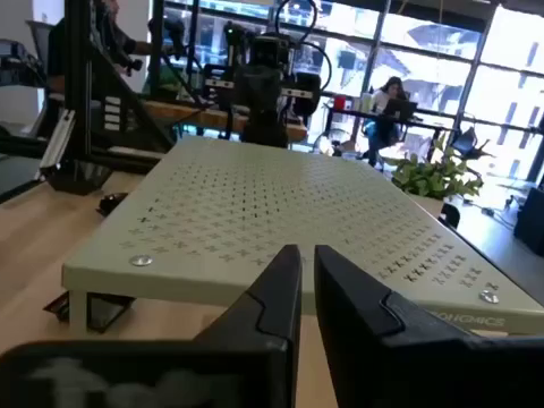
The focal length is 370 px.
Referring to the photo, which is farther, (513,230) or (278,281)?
(513,230)

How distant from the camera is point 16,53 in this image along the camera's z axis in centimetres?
89.7

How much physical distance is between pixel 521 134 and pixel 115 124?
189.88 inches

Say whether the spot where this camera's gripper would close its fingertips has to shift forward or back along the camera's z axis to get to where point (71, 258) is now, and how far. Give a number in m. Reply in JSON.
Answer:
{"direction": "forward", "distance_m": 0.049}

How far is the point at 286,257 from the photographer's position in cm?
9.4

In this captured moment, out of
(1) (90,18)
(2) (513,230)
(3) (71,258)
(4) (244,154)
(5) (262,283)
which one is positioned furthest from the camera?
(2) (513,230)

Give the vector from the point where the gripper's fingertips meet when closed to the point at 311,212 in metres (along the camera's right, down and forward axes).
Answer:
(0.015, -0.012, 0.153)

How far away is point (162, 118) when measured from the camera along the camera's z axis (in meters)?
1.665

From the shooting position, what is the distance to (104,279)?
155 millimetres

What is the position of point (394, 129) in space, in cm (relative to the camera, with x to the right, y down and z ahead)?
(136.2, -82.2, 406.4)

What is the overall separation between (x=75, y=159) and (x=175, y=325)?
1.677ft

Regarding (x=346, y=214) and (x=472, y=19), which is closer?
(x=346, y=214)

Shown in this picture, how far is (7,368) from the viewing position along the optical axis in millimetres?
36

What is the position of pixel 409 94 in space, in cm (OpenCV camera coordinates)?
(161.0, -127.8, 427.5)

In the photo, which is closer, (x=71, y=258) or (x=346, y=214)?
(x=71, y=258)

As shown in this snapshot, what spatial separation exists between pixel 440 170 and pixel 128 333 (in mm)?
574

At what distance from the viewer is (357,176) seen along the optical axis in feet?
1.286

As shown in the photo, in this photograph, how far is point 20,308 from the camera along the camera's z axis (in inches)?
13.31

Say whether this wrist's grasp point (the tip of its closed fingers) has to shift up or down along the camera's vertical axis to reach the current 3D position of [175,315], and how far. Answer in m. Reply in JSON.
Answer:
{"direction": "down", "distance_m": 0.091}

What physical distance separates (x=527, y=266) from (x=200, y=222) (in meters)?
3.346

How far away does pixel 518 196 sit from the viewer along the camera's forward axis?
3.948m

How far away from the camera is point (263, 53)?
57.6 centimetres

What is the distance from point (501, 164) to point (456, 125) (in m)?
0.734

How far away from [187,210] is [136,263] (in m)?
0.071

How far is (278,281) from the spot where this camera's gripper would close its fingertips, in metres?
0.032

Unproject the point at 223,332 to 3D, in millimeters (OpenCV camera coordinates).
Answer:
(-8, 21, 60)

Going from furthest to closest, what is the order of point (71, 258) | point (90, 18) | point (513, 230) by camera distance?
point (513, 230) > point (90, 18) > point (71, 258)
